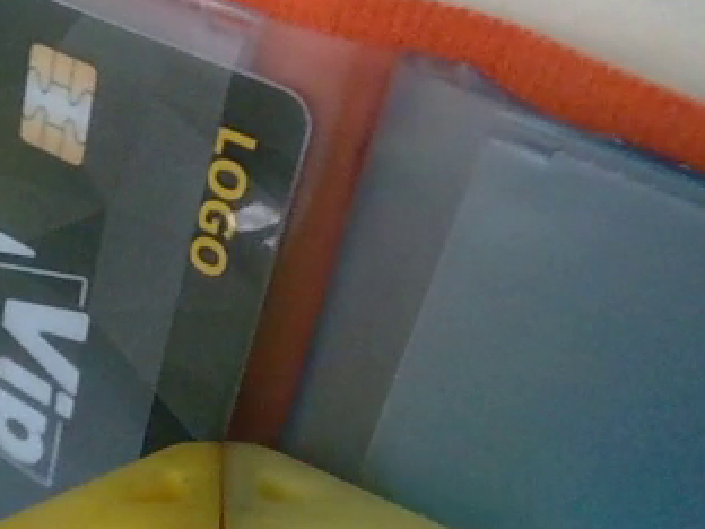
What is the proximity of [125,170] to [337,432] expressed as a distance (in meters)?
0.033

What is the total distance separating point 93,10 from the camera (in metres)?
0.083

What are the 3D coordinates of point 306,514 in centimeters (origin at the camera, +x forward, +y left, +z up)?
(7.8, 0.4, -2.1)

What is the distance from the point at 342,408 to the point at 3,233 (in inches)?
1.72

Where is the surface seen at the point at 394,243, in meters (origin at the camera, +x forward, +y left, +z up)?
(0.080, -0.003, 0.002)

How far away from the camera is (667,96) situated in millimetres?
71

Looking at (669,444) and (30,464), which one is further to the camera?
(30,464)

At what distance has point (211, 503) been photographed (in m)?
0.079

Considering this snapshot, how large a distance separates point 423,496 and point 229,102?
41 mm

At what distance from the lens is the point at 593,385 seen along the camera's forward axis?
3.07 inches

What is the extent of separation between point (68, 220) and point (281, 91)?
3.0 cm

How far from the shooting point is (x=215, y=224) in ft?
0.282

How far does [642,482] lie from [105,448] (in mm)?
57

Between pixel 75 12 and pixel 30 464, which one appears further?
pixel 30 464

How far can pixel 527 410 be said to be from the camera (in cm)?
8.1

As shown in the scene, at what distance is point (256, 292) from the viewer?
0.284 feet

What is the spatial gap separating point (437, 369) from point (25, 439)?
5.5 centimetres

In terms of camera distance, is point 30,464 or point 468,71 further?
point 30,464

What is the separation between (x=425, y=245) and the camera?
0.079 m

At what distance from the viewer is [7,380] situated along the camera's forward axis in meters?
0.105

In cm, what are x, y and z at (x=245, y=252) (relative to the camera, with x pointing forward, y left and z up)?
(8.6, 1.0, 0.1)
